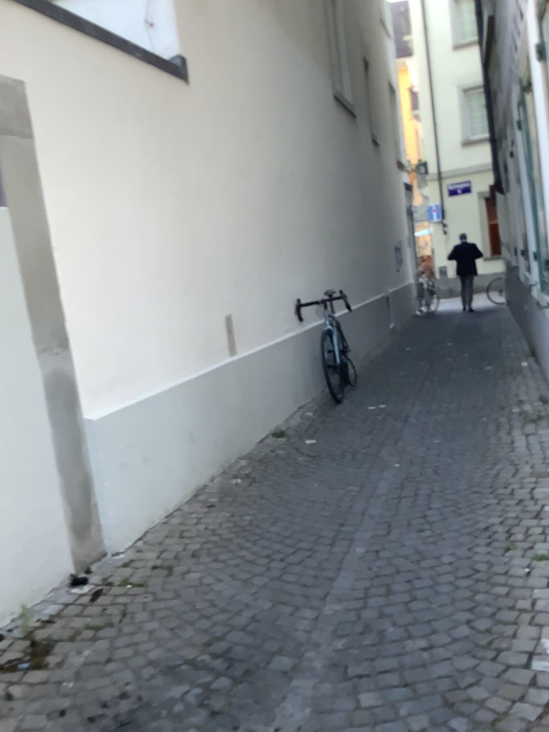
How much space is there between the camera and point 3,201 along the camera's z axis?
285cm

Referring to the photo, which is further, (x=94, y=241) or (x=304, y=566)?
(x=94, y=241)

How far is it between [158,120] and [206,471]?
215 centimetres

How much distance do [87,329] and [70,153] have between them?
2.70ft

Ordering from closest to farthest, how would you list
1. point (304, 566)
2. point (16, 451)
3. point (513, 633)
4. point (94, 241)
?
1. point (513, 633)
2. point (16, 451)
3. point (304, 566)
4. point (94, 241)

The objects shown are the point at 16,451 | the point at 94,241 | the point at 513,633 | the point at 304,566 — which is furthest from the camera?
the point at 94,241

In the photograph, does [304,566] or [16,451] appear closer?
[16,451]

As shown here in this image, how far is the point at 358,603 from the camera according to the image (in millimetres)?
2653

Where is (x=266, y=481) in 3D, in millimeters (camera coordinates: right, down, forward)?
(-47, 693, 4294)

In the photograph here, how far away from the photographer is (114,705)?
7.04ft

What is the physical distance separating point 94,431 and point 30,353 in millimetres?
519

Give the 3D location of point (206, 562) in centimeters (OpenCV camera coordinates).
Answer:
(-30, 86, 314)

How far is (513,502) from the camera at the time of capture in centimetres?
340

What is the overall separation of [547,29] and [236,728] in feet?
9.90

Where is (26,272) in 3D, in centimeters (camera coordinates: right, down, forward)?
(-103, -39, 295)

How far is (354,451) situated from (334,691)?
108 inches

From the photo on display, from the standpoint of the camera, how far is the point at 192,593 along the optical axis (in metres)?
2.84

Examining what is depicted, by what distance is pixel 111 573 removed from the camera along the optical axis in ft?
10.1

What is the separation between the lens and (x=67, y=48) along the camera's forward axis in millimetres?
3335

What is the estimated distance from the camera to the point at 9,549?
109 inches

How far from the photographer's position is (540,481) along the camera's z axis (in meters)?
3.60

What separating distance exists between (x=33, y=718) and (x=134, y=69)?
3.31m
